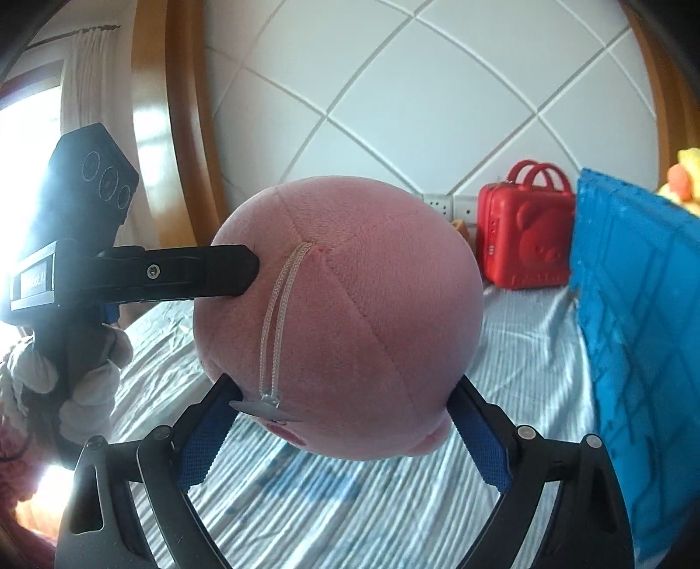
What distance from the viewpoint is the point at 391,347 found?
8.8cm

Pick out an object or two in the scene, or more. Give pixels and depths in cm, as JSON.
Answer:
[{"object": "grey plush", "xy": [350, 321], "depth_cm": 8.6}]

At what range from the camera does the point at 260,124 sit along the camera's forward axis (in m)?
0.747

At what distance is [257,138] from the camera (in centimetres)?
77.8

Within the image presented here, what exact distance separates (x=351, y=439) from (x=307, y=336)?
45 millimetres

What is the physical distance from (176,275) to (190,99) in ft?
3.401

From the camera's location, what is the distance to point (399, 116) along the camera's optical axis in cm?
60.5

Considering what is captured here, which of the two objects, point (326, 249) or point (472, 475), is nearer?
point (326, 249)

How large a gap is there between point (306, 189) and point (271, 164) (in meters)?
0.852

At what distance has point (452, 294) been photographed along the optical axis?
9.5 centimetres

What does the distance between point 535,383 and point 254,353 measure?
0.416m

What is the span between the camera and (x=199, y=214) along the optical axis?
0.903m

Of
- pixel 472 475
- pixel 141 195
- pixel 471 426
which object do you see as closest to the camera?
pixel 471 426

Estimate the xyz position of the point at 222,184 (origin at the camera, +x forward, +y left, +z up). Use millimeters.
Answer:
(869, 452, 426)

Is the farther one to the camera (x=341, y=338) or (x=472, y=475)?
(x=472, y=475)

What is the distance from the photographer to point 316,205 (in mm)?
100

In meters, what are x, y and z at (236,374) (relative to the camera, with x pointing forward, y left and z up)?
(0.098, 0.042, -0.030)

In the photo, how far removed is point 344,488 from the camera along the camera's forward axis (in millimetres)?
254
